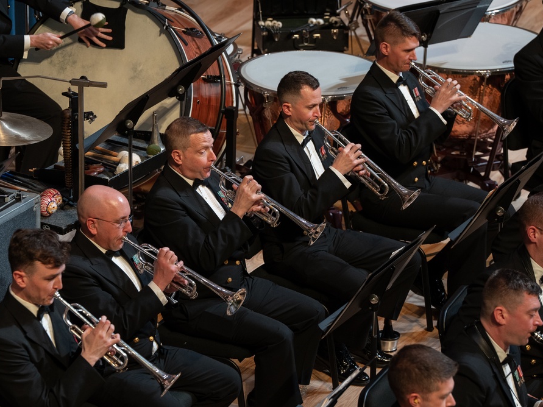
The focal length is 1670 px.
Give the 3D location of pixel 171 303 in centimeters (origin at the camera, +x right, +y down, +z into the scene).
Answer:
(-48, 48, 800)

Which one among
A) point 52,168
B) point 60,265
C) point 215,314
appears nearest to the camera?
point 60,265

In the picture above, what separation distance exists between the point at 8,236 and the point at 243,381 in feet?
5.46

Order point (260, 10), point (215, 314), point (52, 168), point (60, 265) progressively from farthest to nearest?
point (260, 10) > point (52, 168) > point (215, 314) > point (60, 265)

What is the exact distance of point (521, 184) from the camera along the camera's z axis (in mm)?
9244

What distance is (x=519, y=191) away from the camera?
11.1 meters

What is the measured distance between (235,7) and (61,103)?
28.8 feet

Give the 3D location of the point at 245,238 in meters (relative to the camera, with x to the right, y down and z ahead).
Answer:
(-0.13, 0.17, 8.16)

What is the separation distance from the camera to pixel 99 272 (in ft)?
24.3

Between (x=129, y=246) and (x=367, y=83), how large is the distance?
2.75 meters

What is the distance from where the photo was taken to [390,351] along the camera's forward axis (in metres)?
9.50

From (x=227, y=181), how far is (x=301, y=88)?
1.76m

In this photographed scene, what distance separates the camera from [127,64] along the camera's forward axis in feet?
38.3

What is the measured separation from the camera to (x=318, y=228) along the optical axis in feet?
29.1

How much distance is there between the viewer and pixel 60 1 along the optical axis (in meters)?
11.3

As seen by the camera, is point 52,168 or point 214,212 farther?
point 52,168

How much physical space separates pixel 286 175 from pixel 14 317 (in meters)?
2.77

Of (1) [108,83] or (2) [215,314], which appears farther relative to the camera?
(1) [108,83]

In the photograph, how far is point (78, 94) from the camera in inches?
350

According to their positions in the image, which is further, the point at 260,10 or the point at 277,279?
the point at 260,10

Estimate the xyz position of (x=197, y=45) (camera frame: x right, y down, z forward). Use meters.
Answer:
(-0.51, -1.09, 11.50)

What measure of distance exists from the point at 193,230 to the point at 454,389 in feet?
6.70

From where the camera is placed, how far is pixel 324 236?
368 inches
